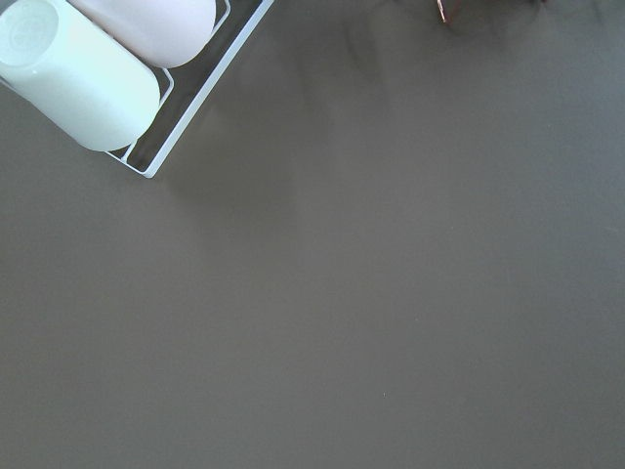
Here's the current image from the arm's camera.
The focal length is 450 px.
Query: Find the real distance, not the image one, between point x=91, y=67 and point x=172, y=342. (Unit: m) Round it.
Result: Looks like 0.22 metres.
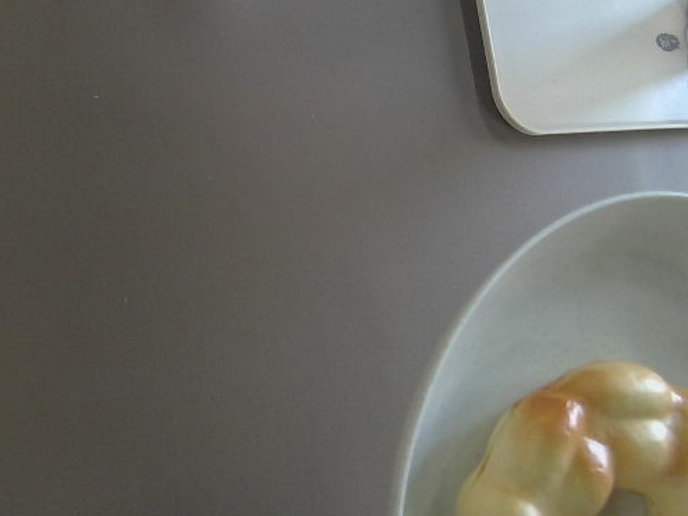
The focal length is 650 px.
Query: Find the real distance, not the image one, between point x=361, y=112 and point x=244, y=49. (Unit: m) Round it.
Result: Looks like 0.09 metres.
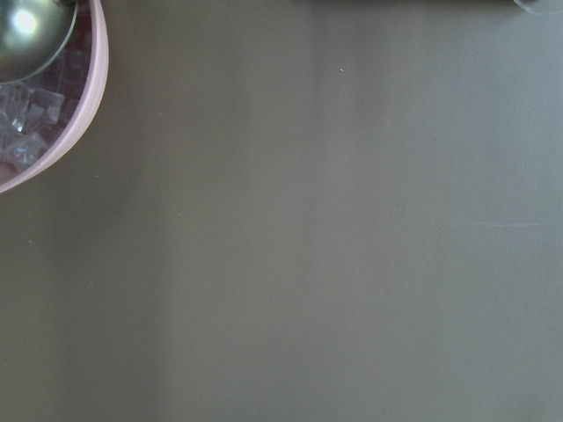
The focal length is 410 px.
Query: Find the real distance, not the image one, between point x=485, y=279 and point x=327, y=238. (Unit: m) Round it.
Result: Looks like 0.14 metres.
